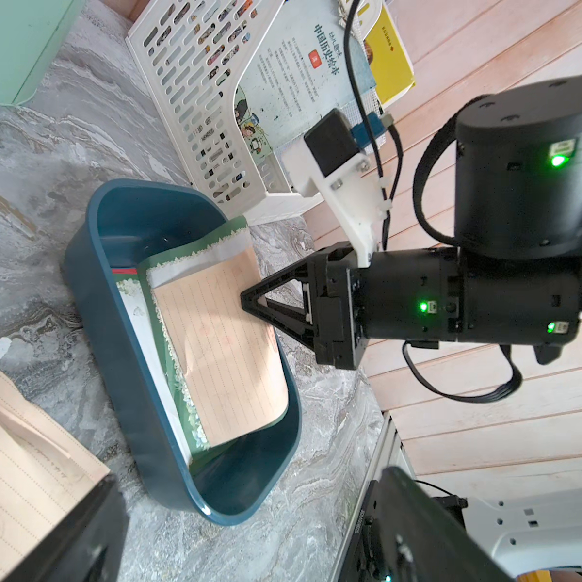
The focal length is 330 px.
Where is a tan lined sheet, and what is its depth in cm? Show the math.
Pixel: (223, 344)
Edge pixels: (202, 270), (261, 427)
Size in pixels = √((261 - 202)² + (427 - 270)²) = 168 px
True size ≈ 12.2 cm
Distance = focal length × true size / size in pixels = 330 × 12.2 / 168 = 24.0 cm
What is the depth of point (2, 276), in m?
0.213
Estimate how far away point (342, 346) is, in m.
0.204
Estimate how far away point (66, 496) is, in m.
0.195
